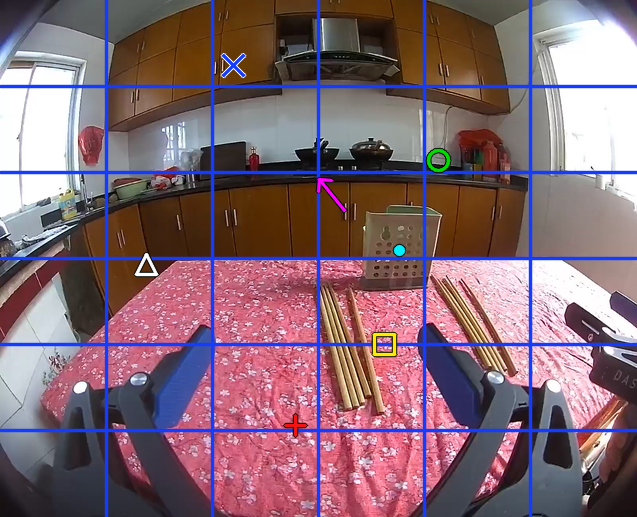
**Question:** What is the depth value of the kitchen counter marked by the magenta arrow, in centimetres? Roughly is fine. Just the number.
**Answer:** 145

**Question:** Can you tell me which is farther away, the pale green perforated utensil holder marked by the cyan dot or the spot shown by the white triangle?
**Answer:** spot shown by the white triangle

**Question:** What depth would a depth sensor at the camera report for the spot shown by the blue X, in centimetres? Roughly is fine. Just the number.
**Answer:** 128

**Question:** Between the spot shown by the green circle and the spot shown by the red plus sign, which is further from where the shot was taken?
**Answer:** spot shown by the green circle

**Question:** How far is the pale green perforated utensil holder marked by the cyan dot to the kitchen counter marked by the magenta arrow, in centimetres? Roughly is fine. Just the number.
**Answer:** 116

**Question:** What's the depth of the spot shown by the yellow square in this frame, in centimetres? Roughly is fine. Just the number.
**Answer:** 31

